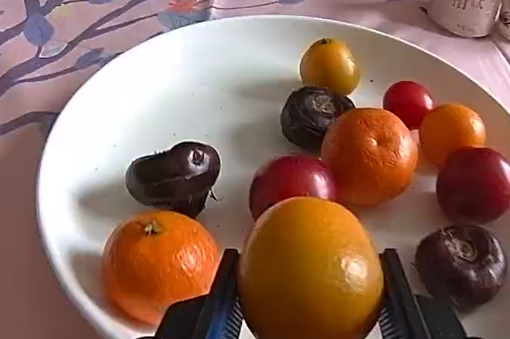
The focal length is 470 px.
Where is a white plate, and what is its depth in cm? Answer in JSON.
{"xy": [215, 83], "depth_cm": 28.5}
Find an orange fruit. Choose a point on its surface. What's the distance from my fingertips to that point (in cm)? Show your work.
Where the fingertips would meet: pixel (307, 270), depth ≈ 13.1 cm
Orange fruit: pixel (308, 264), depth ≈ 9.8 cm
Ahead = object depth − fingertip depth = 9.8 − 13.1 = -3.3 cm
Right of the fingertips ≈ 0.0 cm
Down from the fingertips ≈ -1.0 cm
Straight-line distance = √(ahead² + right² + down²) = √((-3.3)² + 0.0² + (-1.0)²) = 3.4 cm
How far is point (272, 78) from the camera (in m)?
0.30
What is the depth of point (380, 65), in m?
0.31
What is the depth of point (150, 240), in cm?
15.4
